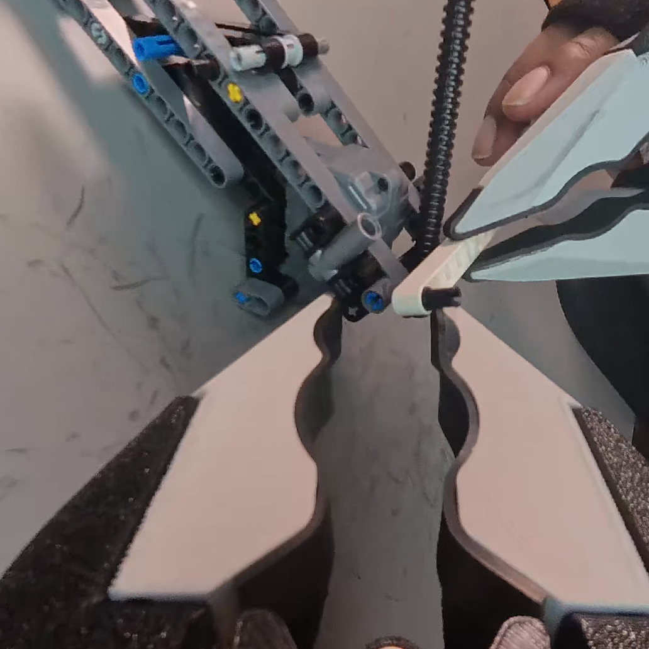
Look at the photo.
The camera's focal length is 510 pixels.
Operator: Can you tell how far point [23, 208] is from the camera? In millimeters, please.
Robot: about 140 mm
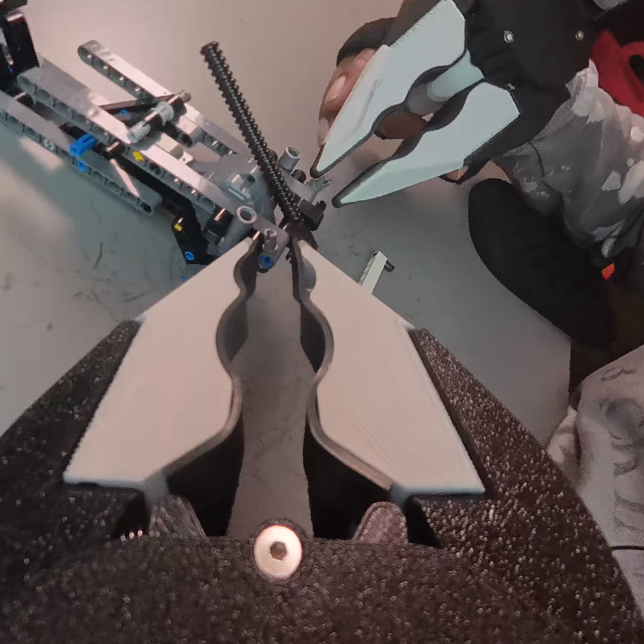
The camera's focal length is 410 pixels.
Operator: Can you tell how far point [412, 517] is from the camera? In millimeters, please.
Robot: about 67 mm
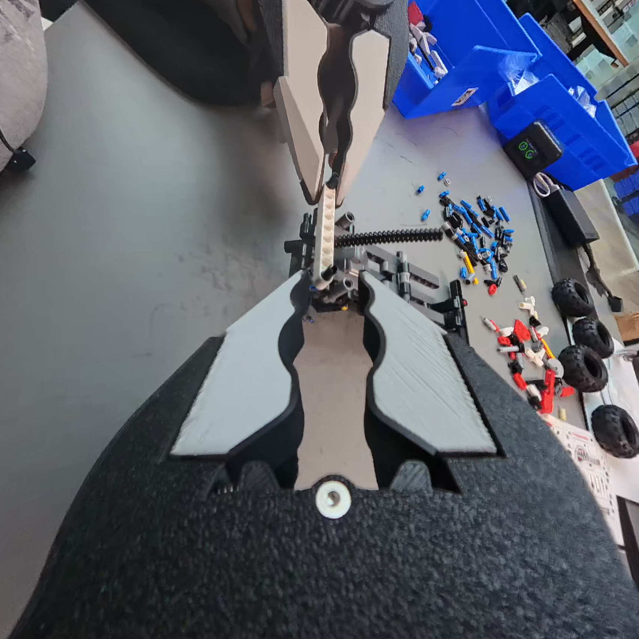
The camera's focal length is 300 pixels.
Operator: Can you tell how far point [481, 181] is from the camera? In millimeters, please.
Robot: about 419 mm
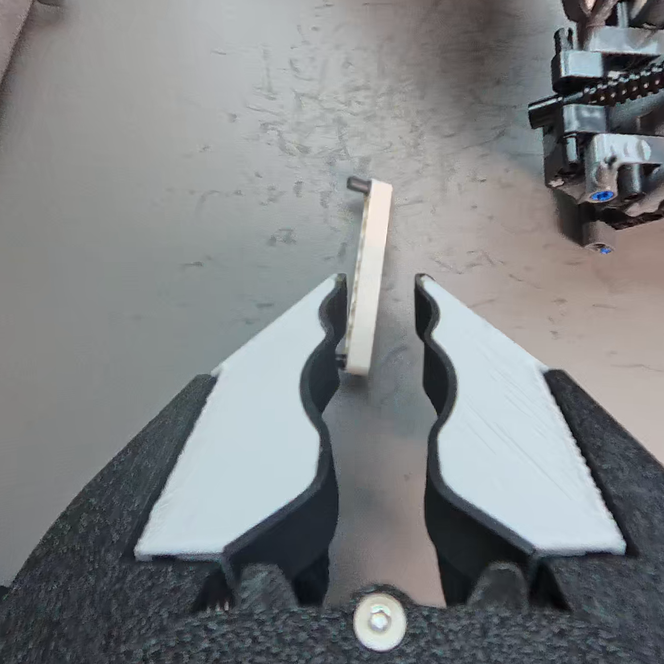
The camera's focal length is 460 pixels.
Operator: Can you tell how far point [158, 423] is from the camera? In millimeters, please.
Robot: about 87 mm
